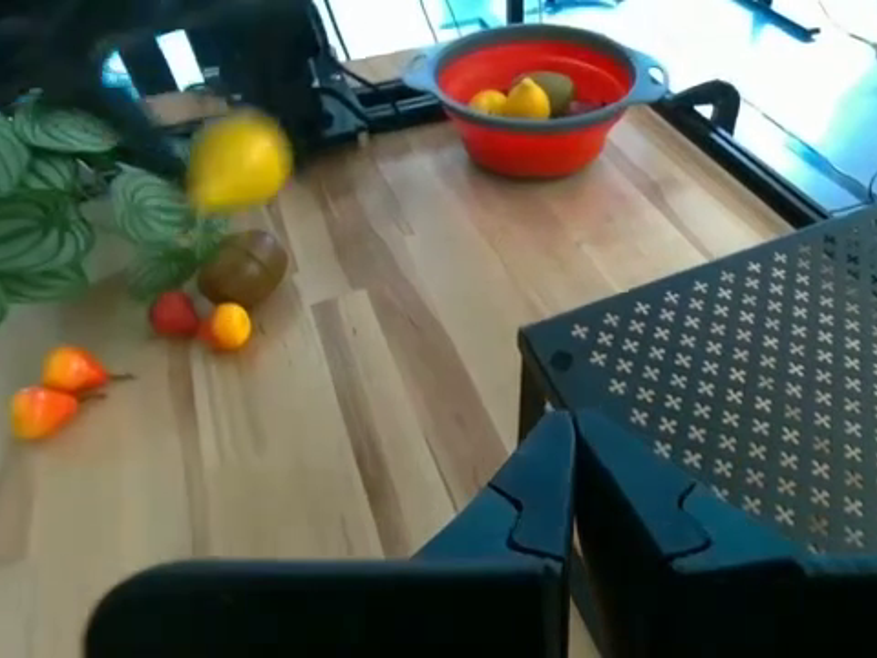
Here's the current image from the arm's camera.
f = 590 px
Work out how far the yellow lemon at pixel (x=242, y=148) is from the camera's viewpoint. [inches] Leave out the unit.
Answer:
11.1
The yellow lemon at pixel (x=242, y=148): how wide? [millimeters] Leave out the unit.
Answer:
49
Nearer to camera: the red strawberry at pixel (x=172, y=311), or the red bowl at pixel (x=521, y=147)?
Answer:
red strawberry
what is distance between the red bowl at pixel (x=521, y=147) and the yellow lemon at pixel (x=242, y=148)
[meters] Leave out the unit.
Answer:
0.283
